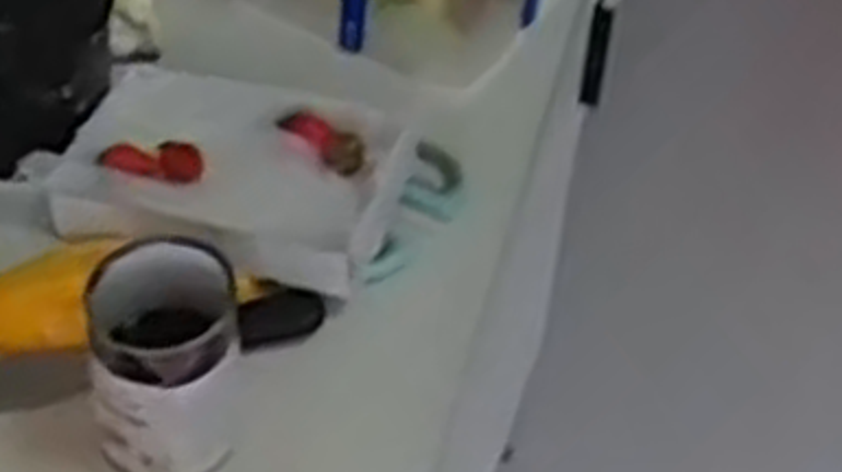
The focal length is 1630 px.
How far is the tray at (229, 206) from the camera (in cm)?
97.2
